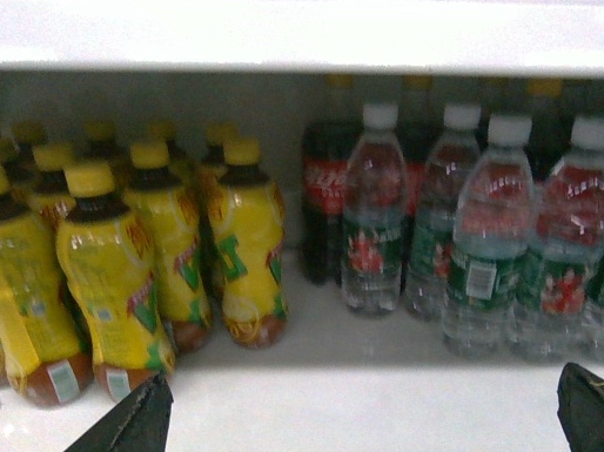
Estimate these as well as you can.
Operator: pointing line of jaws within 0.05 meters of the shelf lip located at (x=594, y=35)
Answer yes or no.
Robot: no
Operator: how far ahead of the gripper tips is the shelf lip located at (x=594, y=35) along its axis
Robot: The forward distance from the fingertips along the gripper's pointing direction to the shelf lip located at (x=594, y=35) is 5.9 inches.
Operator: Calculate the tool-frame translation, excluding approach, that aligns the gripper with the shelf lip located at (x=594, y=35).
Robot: The sideways and vertical offset from the gripper's axis to the shelf lip located at (x=594, y=35) is 4.3 inches to the right and 2.4 inches up.
